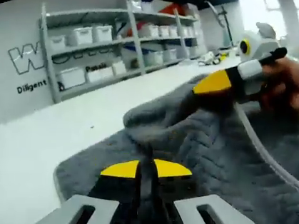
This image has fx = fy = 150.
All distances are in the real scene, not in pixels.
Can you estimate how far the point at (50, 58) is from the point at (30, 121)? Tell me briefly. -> Roughly 1.39 m in a straight line.
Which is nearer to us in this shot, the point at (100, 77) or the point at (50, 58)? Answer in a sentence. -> The point at (50, 58) is closer to the camera.
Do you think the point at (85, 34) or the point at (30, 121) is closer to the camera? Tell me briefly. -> The point at (30, 121), by the look of it.
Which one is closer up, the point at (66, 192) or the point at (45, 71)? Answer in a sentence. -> It looks like the point at (66, 192) is nearer.
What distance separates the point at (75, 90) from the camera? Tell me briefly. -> About 2.00 m.
